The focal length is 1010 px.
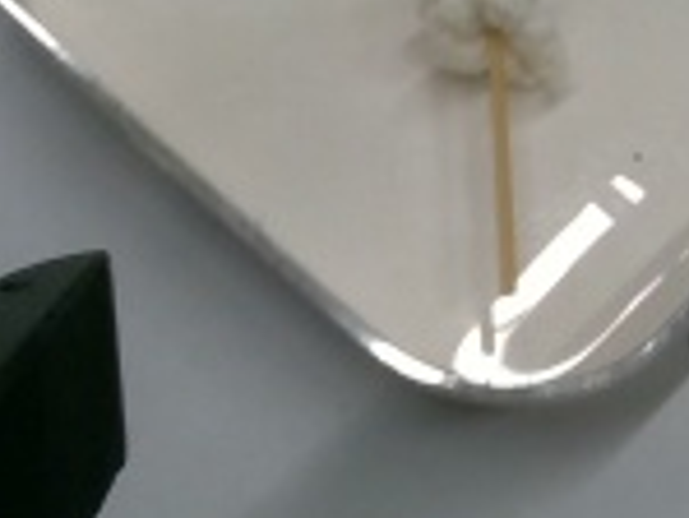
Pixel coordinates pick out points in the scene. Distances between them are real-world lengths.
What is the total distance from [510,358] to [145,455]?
0.057 meters

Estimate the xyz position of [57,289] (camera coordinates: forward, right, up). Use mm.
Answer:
(88, -25, -3)

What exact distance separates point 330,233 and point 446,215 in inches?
0.79

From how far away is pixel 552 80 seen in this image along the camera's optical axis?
18.8 cm

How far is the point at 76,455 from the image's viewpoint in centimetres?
9.1

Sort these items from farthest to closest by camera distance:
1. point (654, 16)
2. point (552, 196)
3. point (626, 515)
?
point (654, 16)
point (552, 196)
point (626, 515)

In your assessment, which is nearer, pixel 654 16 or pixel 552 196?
pixel 552 196

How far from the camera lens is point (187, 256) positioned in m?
0.168

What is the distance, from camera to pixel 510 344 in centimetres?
15.8

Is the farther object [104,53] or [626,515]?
[104,53]

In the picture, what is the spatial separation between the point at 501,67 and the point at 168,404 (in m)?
0.088

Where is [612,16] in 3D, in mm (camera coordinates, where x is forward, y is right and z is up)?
(198, 54, 49)

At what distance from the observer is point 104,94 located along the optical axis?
6.31 inches

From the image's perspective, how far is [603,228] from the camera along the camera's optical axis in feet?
0.561

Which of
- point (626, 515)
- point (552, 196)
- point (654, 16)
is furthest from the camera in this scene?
point (654, 16)

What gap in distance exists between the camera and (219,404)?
154 mm

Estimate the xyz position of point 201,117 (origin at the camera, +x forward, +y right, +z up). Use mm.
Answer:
(181, -25, 25)

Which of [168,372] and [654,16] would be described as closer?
[168,372]

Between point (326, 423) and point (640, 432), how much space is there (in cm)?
4.8

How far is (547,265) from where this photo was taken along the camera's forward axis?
0.546 feet

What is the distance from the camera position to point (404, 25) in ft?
0.638

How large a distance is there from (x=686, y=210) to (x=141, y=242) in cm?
9.4
